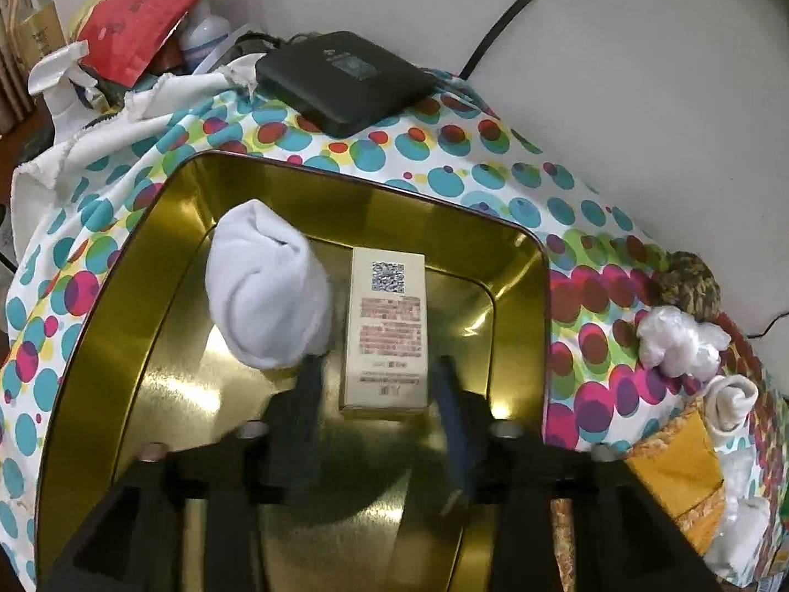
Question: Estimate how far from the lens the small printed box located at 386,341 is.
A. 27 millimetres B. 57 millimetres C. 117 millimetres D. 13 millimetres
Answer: C

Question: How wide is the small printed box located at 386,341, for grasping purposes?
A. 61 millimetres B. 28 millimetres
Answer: B

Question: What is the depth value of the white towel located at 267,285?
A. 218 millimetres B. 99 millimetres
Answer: B

